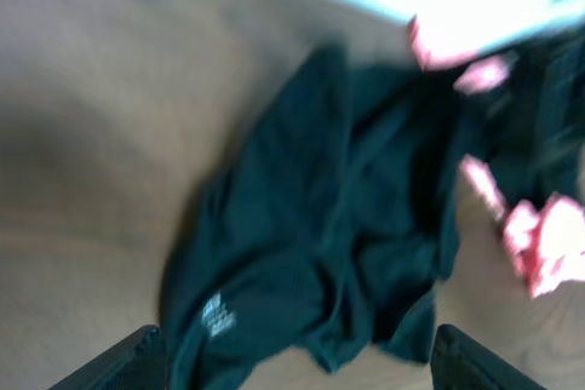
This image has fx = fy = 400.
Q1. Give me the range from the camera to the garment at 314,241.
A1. Depth: 37.0 centimeters.

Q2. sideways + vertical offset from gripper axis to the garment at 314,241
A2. It's 2.1 centimeters to the right and 12.0 centimeters down.

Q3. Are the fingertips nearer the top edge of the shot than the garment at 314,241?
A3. No.

